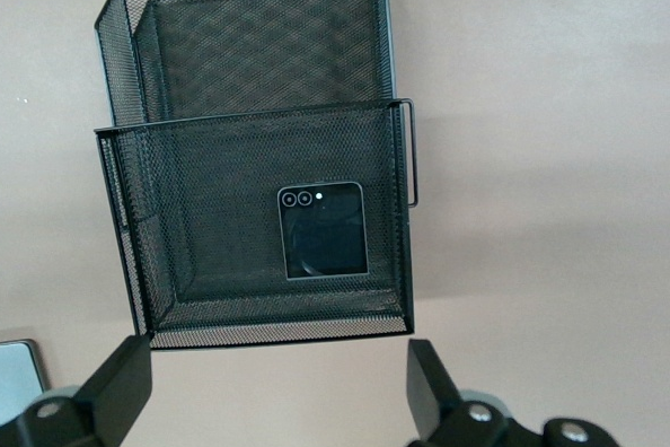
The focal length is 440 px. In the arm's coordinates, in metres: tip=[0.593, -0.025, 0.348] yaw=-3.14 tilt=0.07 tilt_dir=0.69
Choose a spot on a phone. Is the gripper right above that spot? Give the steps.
Phone: at (320, 213)
Where the gripper would land: (310, 220)
Gap right in the picture ≈ 0.010 m
Gap up in the picture ≈ 0.006 m
Picture right, in the arm's axes = (cos(yaw), sin(yaw)) = (cos(-3.14), sin(-3.14)) = (-1.000, -0.002)
Picture up, in the arm's axes = (-sin(yaw), cos(yaw)) = (0.002, -1.000)
Move = gap right × picture right + gap up × picture up = 0.010 × (-1.000, -0.002) + 0.006 × (0.002, -1.000) = (-0.010, -0.006) m
Goal = tip + move = (0.593, -0.025) + (-0.010, -0.006) = (0.583, -0.031) m
Length of the move = √((-0.010)² + (-0.006)²) = 0.012 m
Lined up (within 0.02 m)? 0.012 < 0.02, so yes
